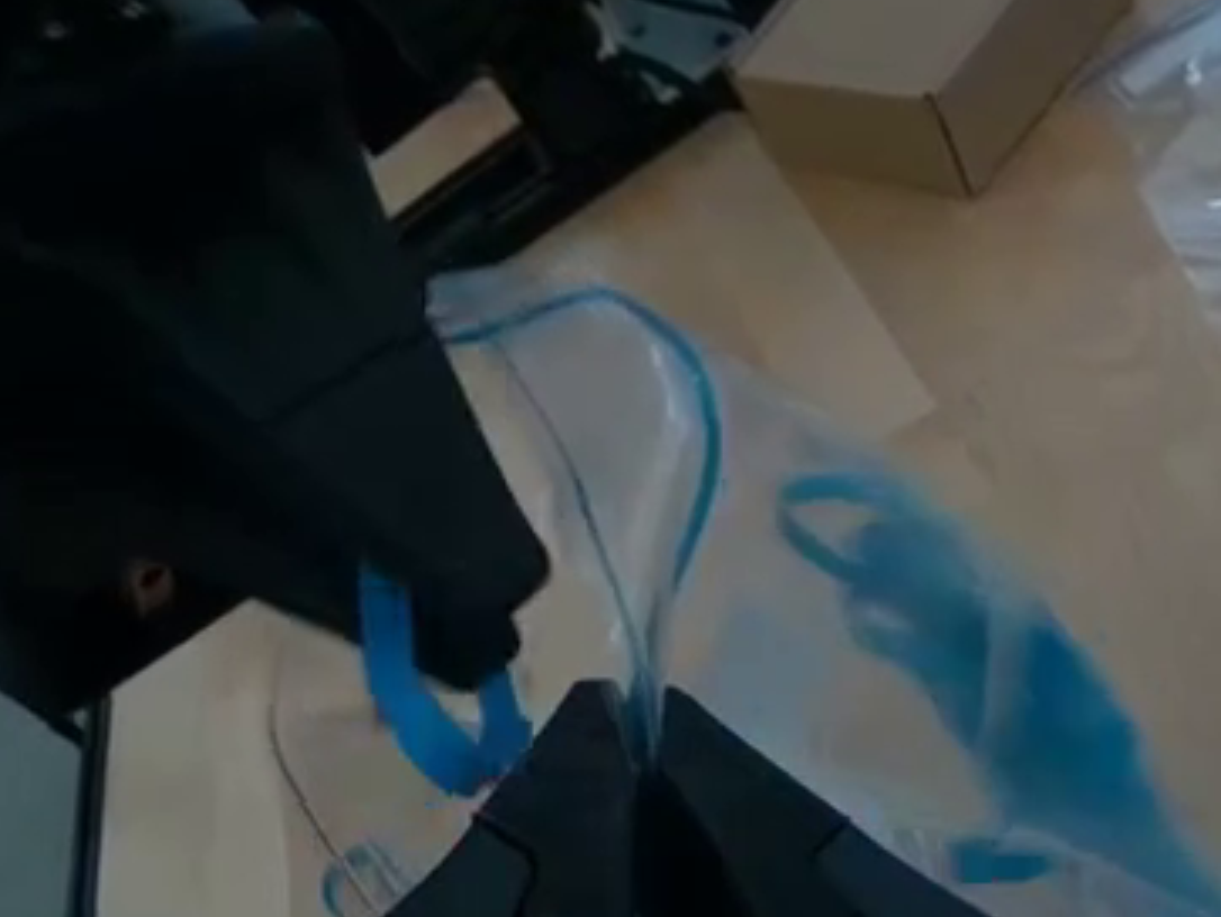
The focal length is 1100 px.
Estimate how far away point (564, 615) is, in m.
0.410
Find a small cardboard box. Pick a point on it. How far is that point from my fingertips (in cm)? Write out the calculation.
Where the fingertips would meet: pixel (622, 738), depth ≈ 10.9 cm
Small cardboard box: pixel (915, 58), depth ≈ 38.5 cm
Forward = object depth - fingertip depth = 38.5 - 10.9 = 27.6 cm
Right of the fingertips ≈ 13.1 cm
Down from the fingertips ≈ -19.3 cm
Straight-line distance = sqrt(forward^2 + right^2 + down^2) = sqrt(27.6^2 + 13.1^2 + (-19.3)^2) = 36.1 cm
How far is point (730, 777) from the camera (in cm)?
8.2
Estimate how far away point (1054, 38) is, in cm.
39.0
